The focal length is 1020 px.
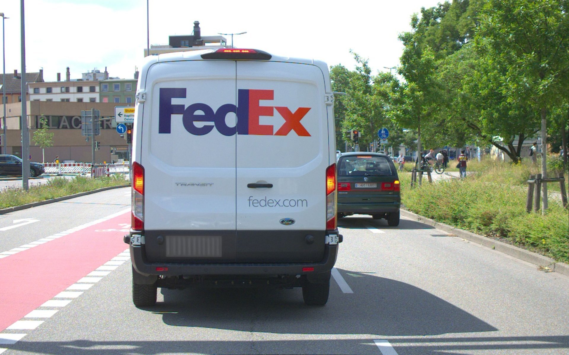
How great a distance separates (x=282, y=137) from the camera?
30.5ft

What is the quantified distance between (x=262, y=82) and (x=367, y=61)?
37228 mm

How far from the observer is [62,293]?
11.5 m

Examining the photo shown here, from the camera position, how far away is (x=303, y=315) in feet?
32.8

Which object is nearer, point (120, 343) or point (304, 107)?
point (120, 343)

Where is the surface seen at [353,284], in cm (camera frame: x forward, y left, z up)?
(1245, -87, -135)

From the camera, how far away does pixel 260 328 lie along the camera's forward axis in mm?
9228

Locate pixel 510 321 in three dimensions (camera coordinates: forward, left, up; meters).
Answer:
(9.61, -2.15, -1.39)

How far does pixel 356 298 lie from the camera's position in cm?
1124

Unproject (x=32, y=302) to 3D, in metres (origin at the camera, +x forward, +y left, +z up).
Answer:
(10.74, 2.65, -1.36)

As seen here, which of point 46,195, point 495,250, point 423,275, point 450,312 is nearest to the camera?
point 450,312

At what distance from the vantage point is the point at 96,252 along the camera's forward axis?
16.5 metres

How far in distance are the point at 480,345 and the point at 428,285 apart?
415 cm

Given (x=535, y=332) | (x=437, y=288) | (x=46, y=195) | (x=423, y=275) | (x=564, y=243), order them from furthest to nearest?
1. (x=46, y=195)
2. (x=564, y=243)
3. (x=423, y=275)
4. (x=437, y=288)
5. (x=535, y=332)

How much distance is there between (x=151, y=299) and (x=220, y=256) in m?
1.00

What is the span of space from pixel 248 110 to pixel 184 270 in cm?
155

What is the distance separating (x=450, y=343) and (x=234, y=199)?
232 centimetres

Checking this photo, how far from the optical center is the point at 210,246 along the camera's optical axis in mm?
9250

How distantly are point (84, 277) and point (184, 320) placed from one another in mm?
3733

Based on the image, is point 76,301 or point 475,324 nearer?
point 475,324

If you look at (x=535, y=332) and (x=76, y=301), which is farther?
(x=76, y=301)

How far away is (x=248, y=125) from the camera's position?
9252mm

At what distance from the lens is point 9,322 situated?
370 inches
